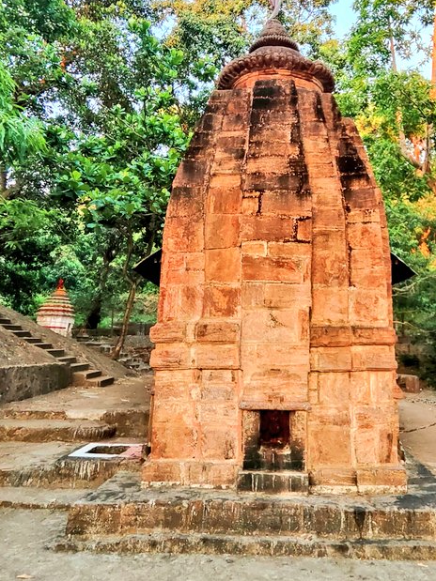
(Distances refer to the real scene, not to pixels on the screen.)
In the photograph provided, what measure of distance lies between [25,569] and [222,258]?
282 cm

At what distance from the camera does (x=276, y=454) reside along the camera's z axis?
4216 millimetres

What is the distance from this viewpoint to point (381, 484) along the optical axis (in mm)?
3999

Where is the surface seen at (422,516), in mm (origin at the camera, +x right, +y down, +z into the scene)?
(1615, 1753, 3575)

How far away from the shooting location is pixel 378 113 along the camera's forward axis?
1135 centimetres

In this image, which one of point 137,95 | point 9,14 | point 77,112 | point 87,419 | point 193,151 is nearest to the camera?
point 193,151

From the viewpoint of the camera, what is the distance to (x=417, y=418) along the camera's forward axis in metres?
10.8

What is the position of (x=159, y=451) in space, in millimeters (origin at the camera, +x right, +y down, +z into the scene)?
(-501, 1426, 4341)

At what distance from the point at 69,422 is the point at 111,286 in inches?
487

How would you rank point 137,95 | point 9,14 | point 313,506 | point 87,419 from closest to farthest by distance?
point 313,506
point 87,419
point 137,95
point 9,14

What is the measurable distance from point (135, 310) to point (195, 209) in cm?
1980

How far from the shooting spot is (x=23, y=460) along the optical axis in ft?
20.5

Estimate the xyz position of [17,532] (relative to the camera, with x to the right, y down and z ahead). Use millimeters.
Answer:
(-1743, 2107, 4528)

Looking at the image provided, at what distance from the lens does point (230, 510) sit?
382cm

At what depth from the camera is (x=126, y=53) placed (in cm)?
1383

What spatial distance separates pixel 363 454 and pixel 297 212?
2324 millimetres

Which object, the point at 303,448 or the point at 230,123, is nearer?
the point at 303,448

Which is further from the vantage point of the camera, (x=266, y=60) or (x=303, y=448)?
(x=266, y=60)

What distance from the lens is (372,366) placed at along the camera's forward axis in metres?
4.13

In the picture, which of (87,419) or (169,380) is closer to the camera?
(169,380)

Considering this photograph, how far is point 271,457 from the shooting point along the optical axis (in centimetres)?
420

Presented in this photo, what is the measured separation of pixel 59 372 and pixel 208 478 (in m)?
7.53

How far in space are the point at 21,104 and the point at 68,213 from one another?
3.98m
